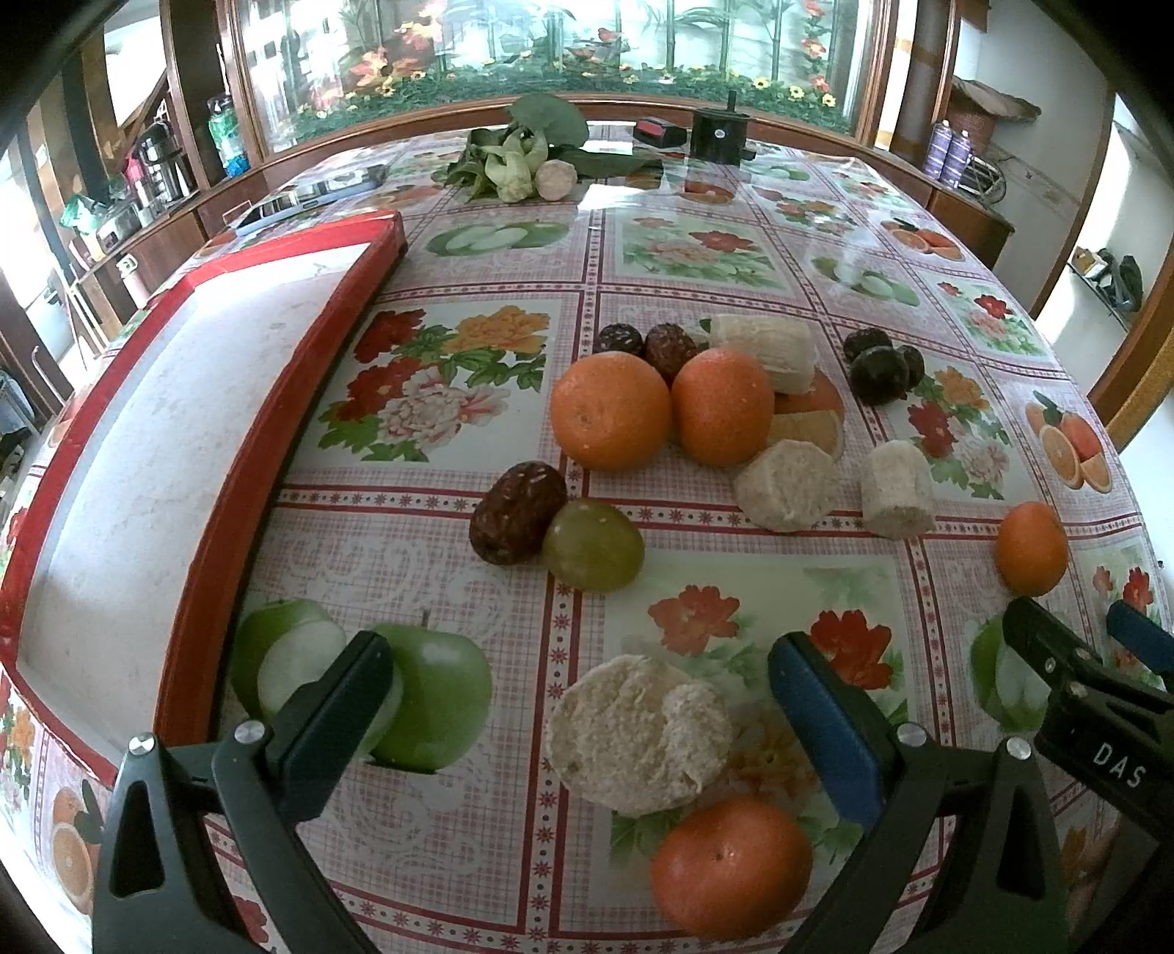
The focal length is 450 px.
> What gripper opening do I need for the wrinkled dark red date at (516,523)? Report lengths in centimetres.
About 1.9cm
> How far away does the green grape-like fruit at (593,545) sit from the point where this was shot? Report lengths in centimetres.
About 10.9cm
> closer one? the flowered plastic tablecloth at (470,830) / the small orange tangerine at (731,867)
The small orange tangerine
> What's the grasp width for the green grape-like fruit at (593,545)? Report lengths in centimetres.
About 2.5cm
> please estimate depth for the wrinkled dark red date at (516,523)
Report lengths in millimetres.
About 113mm
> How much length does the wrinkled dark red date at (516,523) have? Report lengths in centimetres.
About 3.1cm
